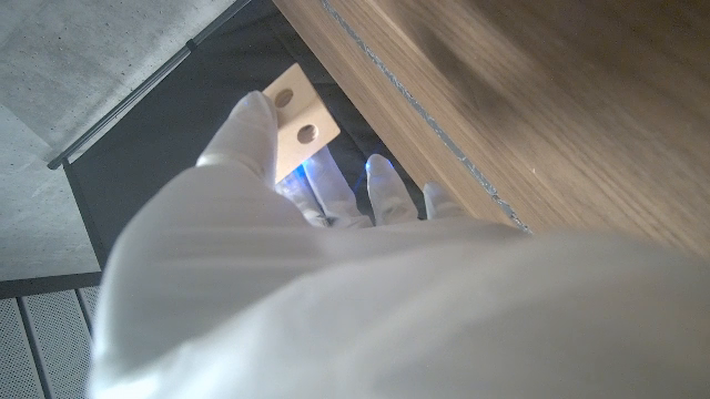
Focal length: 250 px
Q1. Estimate the camera's range to point 89,133. In cm, please.
A1. The depth of point 89,133 is 76.9 centimeters.

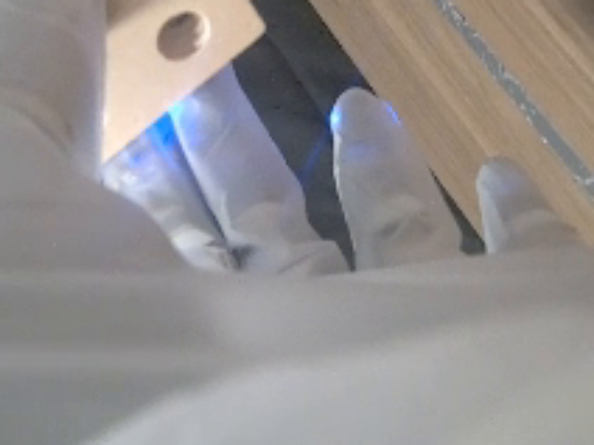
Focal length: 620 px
Q2. Estimate the camera's range to point 441,65. In cm, please.
A2. The depth of point 441,65 is 36.2 centimeters.

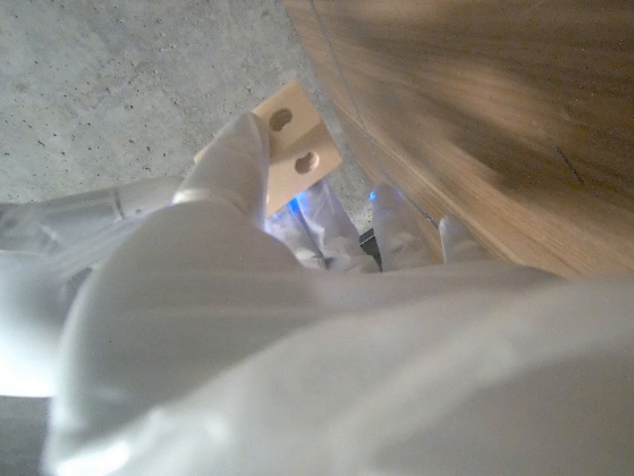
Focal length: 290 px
Q3. Estimate the camera's range to the block seen at 288,126. In cm, please.
A3. The depth of the block seen at 288,126 is 13.9 centimeters.

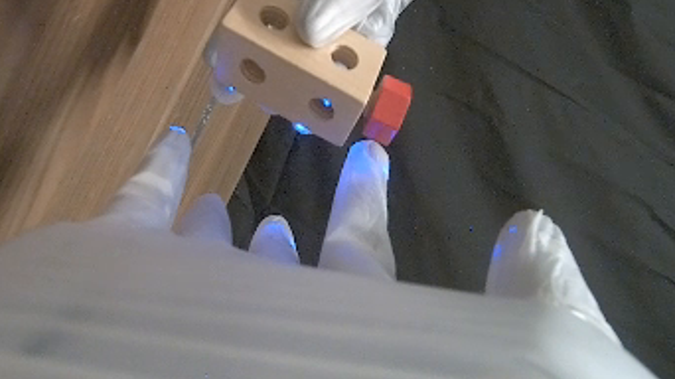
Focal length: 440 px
Q4. Estimate the camera's range to point 8,222. In cm, please.
A4. The depth of point 8,222 is 25.6 centimeters.

